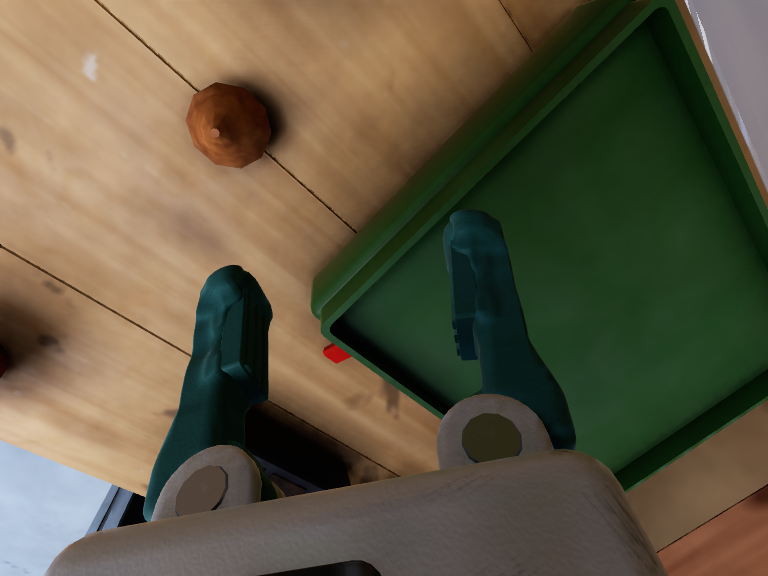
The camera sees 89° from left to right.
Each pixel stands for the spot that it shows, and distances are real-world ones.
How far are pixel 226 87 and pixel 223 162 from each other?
3.8 centimetres

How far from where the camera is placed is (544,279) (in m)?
0.247

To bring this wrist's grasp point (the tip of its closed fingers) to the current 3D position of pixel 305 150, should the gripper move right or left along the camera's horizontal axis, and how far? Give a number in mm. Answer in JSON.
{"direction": "left", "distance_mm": 39}

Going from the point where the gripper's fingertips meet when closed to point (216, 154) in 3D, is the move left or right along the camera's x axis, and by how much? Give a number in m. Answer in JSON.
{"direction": "left", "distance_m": 0.078}

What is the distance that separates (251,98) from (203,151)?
0.127 feet

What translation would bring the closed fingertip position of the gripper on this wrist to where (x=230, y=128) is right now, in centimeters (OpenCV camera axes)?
(-6.5, -7.2, 6.9)

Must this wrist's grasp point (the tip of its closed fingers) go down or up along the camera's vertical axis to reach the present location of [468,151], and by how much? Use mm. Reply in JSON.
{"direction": "up", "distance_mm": 67}

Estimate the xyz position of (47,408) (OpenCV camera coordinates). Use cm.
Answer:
(-25.6, 9.2, 29.8)

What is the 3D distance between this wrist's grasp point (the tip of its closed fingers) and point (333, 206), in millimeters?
148

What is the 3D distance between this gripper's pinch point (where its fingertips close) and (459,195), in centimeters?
9.8

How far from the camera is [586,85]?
0.199 meters

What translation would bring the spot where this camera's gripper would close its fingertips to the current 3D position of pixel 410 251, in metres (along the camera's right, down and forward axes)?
(0.025, -0.015, 0.103)

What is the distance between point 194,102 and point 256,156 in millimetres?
38

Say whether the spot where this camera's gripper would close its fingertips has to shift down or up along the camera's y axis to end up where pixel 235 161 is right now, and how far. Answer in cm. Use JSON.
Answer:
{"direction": "up", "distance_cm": 6.3}

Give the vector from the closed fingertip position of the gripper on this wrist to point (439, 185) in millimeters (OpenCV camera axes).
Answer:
(40, -50, 93)

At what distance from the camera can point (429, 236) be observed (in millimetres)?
223

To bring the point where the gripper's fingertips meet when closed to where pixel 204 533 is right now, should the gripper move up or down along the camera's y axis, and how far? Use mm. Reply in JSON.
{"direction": "down", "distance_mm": 36}

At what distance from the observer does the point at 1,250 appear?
243 mm

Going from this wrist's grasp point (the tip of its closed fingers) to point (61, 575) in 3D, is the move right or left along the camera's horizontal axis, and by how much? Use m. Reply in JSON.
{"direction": "left", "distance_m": 0.029}

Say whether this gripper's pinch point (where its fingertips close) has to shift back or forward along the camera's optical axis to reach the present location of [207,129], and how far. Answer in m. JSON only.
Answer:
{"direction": "forward", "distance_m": 0.065}
